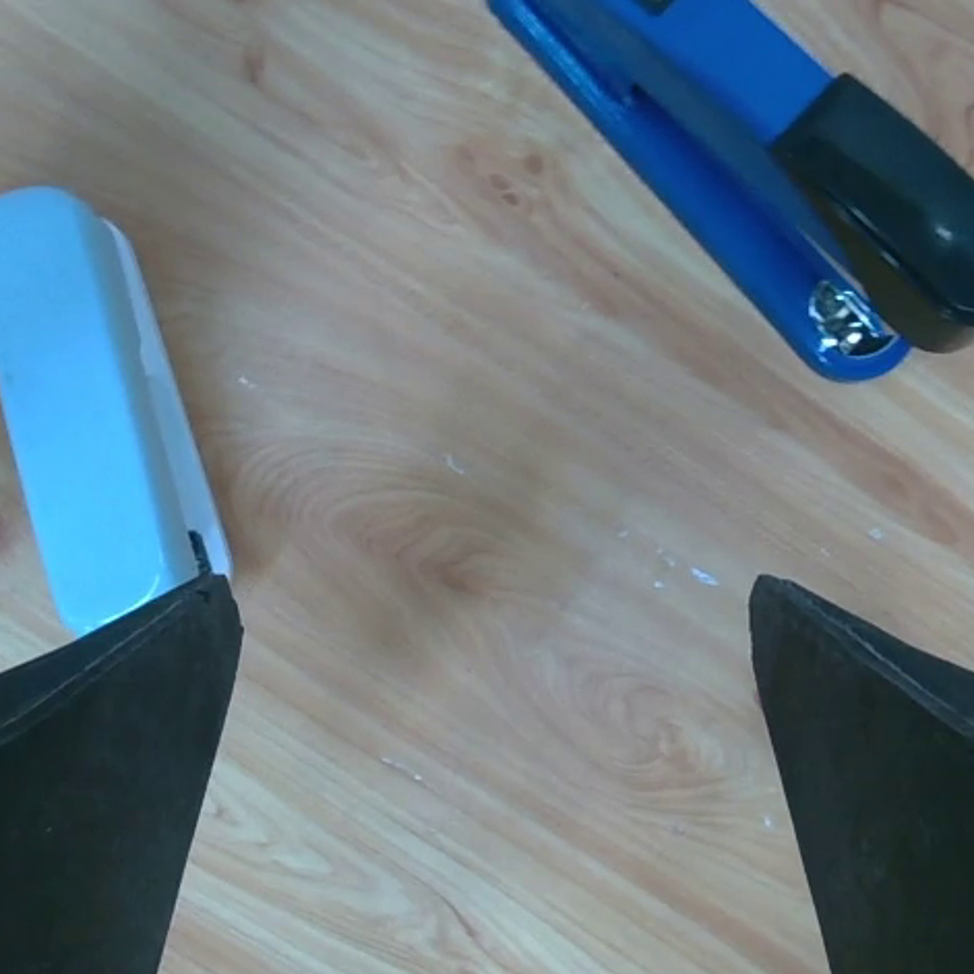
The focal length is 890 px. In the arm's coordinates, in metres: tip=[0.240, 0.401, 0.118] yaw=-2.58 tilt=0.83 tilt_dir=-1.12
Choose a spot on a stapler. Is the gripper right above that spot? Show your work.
Stapler: at (757, 168)
Where the gripper would land: (461, 535)
Error right in the picture ≈ 0.069 m
Error up in the picture ≈ 0.089 m
Picture right, in the arm's axes = (cos(yaw), sin(yaw)) = (cos(-2.58), sin(-2.58)) = (-0.846, -0.533)
Picture up, in the arm's axes = (-sin(yaw), cos(yaw)) = (0.533, -0.846)
Move = error right × picture right + error up × picture up = 0.069 × (-0.846, -0.533) + 0.089 × (0.533, -0.846) = (-0.011, -0.112) m
Target = tip + move = (0.240, 0.401) + (-0.011, -0.112) = (0.229, 0.289) m
Length of the move = √((-0.011)² + (-0.112)²) = 0.113 m
Lined up (within 0.02 m)? 0.113 ≥ 0.02, so no
